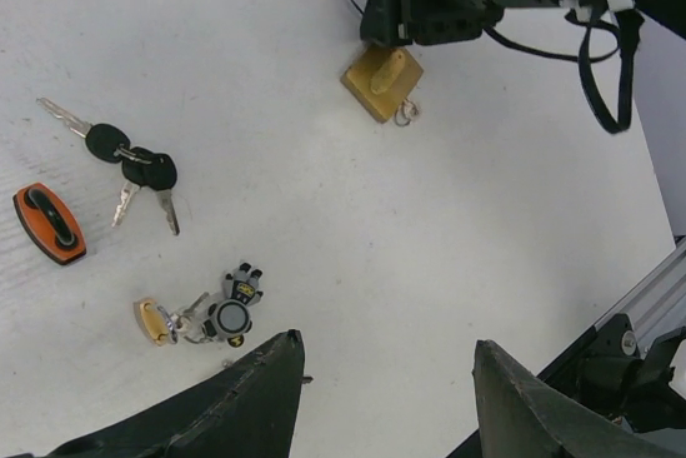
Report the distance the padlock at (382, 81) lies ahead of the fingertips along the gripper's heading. Approx. 33 cm.
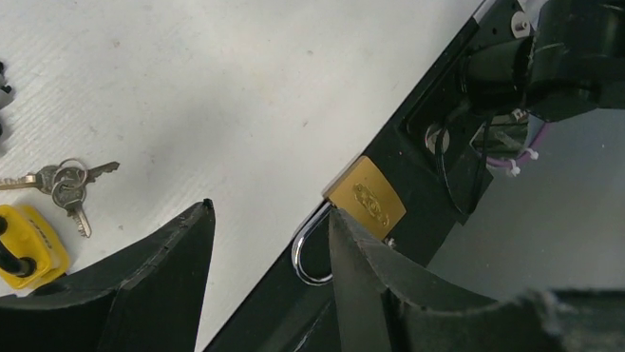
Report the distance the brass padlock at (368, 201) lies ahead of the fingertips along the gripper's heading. Approx. 12 cm.
